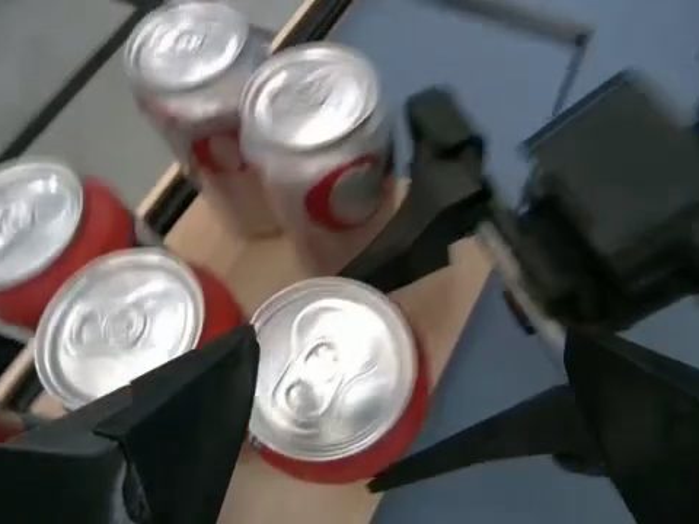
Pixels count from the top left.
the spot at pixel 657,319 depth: 29.5 centimetres
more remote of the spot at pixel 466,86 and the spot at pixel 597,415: the spot at pixel 466,86
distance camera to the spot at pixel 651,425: 7.6 centimetres
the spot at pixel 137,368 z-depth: 14.2 centimetres
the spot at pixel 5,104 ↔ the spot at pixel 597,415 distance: 208.4 centimetres
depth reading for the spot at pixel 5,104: 166.8 centimetres
